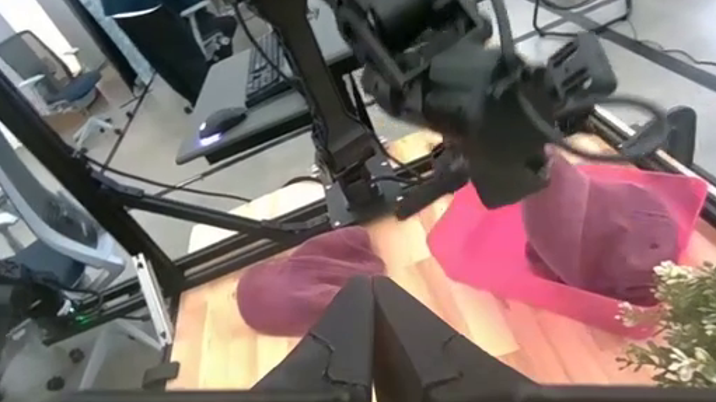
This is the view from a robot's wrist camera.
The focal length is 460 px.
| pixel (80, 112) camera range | 458 cm. |
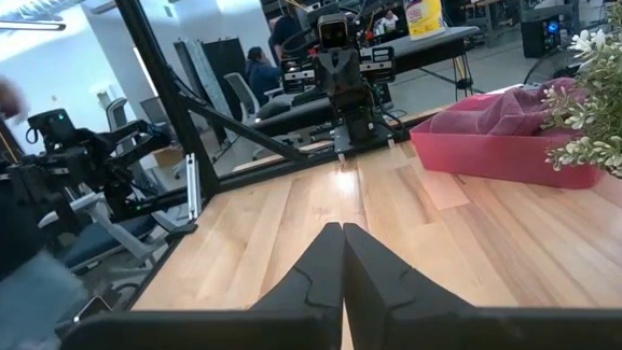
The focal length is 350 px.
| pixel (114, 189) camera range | 83 cm. |
